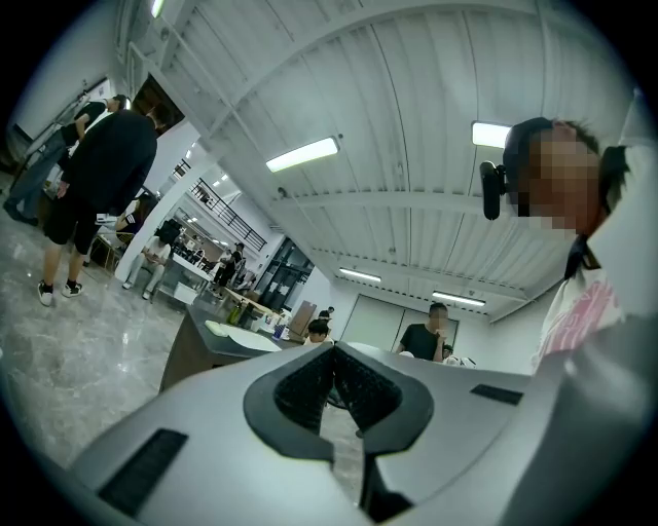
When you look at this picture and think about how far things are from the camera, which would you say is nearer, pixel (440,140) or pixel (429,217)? pixel (440,140)
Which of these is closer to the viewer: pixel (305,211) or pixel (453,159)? pixel (453,159)
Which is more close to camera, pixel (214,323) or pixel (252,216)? pixel (214,323)
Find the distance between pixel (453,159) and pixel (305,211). roughly 2.62 meters
